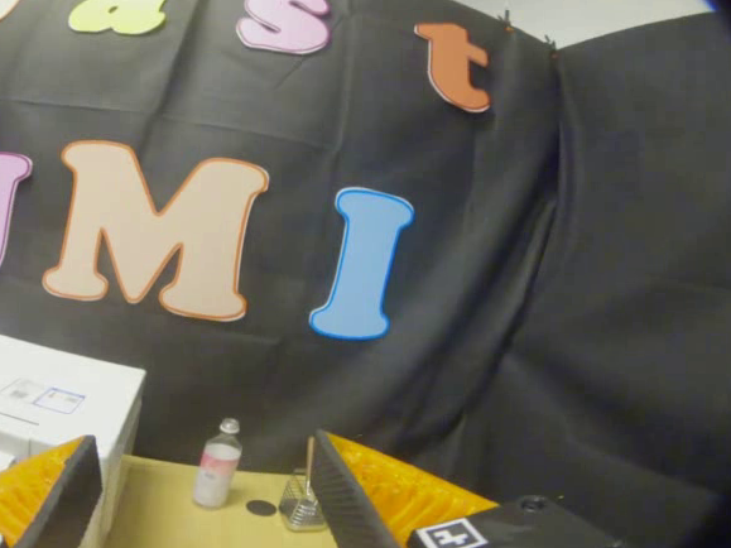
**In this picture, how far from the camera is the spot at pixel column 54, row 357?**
Roughly 18.0 inches from the viewpoint.

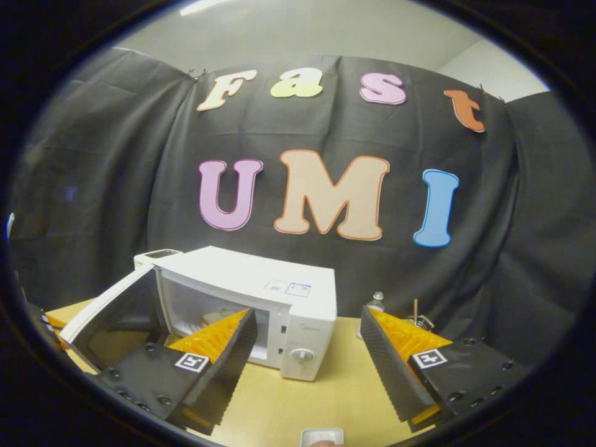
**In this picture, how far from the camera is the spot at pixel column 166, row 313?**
Roughly 15.3 inches from the viewpoint.

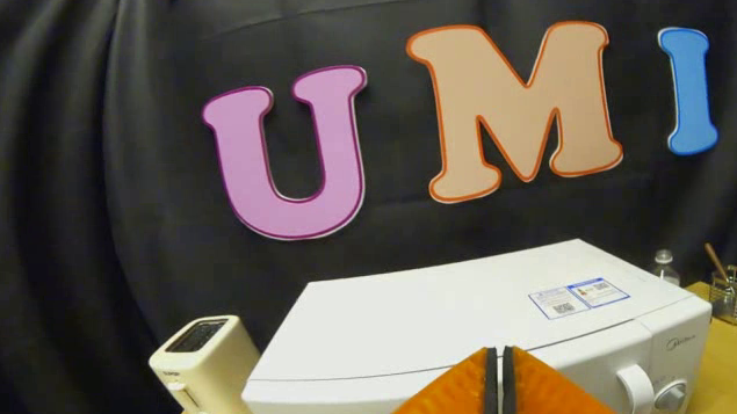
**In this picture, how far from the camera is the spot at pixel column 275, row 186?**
Roughly 23.6 inches from the viewpoint.

